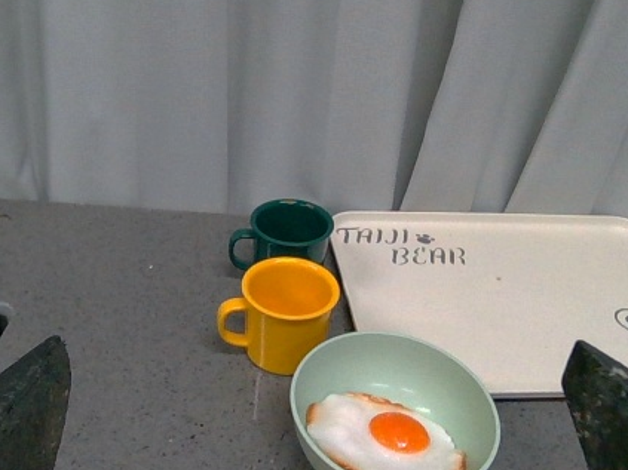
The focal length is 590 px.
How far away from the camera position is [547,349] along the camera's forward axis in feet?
1.777

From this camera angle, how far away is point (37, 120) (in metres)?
0.629

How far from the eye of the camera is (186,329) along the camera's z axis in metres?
0.510

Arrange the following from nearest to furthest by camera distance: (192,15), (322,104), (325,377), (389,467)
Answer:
1. (389,467)
2. (325,377)
3. (192,15)
4. (322,104)

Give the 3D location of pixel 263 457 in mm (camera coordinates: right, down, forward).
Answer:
(-35, 155, 406)

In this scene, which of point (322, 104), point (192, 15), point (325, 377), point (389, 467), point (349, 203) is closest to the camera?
point (389, 467)

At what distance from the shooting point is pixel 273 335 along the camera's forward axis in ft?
1.476

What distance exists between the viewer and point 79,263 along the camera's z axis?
0.578 meters

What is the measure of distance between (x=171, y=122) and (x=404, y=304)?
304mm

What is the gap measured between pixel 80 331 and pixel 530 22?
0.507 m

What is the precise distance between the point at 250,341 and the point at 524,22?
0.399 m

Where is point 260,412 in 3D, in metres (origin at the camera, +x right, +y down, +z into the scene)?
(-0.041, 0.134, 0.439)

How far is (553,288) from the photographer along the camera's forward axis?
2.029 feet

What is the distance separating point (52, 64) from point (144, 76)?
0.314 ft

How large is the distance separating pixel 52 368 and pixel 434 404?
0.382m

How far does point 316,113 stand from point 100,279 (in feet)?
0.918

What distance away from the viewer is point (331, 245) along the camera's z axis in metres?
0.630

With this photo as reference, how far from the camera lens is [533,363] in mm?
525

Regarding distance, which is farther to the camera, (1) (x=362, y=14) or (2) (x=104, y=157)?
(2) (x=104, y=157)

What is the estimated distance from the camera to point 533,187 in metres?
0.692

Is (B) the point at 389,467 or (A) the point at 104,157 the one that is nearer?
(B) the point at 389,467

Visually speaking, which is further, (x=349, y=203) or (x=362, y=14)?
(x=349, y=203)

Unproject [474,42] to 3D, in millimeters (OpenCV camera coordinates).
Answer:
(151, -183, 582)
